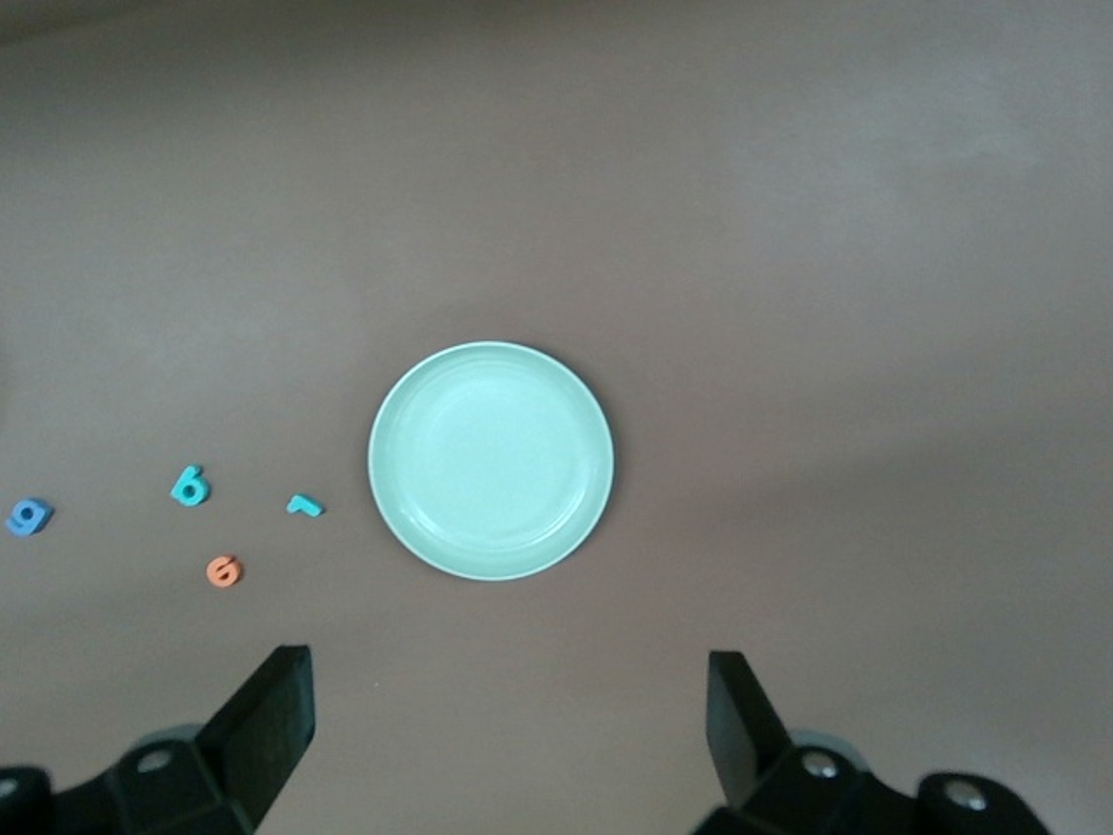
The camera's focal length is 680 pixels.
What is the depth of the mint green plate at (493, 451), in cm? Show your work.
Real size: about 20.0 cm
Edge pixels: (369, 460), (613, 460)
Size in pixels = 613 - 369 = 244 px
Depth = focal length * real size / size in pixels = 680 * 20.0 / 244 = 55.7 cm
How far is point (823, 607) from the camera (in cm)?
59.6
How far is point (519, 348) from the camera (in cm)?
54.2
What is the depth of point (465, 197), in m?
0.547
